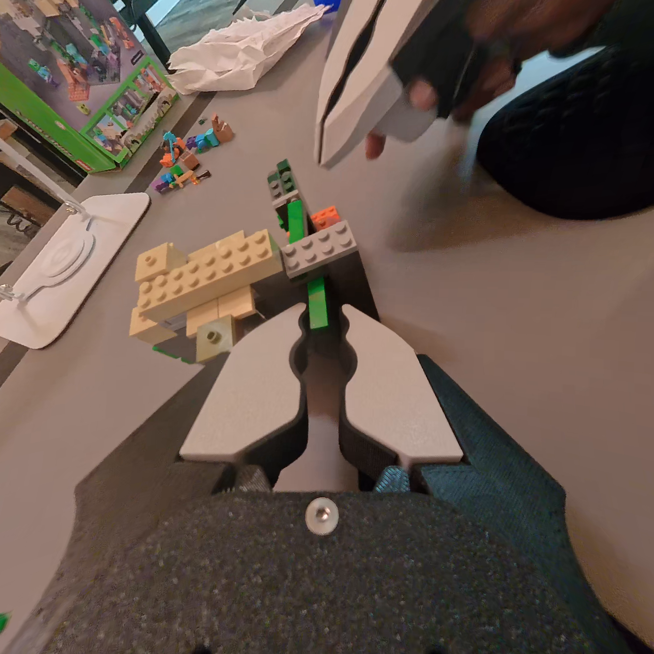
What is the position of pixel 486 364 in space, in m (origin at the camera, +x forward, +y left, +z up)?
(0.156, -0.091, -0.021)

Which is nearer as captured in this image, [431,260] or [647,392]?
[647,392]

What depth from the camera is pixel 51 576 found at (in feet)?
0.604

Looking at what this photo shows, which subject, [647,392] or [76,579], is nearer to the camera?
[76,579]

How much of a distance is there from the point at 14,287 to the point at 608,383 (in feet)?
1.997

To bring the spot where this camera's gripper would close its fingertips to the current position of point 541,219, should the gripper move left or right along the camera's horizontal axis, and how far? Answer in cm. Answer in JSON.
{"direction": "right", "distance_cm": 14.4}

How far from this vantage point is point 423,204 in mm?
219

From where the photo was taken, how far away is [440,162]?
0.231 meters

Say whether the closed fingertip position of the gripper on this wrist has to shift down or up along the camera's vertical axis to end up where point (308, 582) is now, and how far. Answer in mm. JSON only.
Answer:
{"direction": "down", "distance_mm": 48}

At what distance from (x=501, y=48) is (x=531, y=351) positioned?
0.170 metres

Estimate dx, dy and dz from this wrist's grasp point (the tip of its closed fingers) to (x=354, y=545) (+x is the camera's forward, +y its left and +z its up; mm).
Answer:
(-98, -6, -45)

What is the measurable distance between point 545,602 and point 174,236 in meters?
0.366

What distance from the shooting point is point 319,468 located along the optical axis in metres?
0.161

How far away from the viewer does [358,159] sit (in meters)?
0.267

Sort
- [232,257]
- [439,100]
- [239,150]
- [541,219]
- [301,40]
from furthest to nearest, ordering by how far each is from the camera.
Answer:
1. [301,40]
2. [239,150]
3. [541,219]
4. [439,100]
5. [232,257]

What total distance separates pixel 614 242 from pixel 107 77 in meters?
0.630

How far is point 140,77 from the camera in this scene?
43.7 cm

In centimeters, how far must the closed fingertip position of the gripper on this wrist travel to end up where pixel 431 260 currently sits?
9.9

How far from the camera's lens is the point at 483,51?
0.494ft

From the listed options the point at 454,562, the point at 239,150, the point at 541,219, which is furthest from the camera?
the point at 239,150

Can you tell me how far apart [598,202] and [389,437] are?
0.668 ft

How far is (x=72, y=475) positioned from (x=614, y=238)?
1.343ft

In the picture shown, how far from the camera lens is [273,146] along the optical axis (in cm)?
32.3

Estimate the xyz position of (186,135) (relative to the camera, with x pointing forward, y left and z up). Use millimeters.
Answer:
(413, 212, 289)

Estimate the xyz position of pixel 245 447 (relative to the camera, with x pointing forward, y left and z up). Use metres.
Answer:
(0.064, 0.019, -0.028)

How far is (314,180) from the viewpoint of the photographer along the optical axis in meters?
0.274

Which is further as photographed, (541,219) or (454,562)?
(541,219)
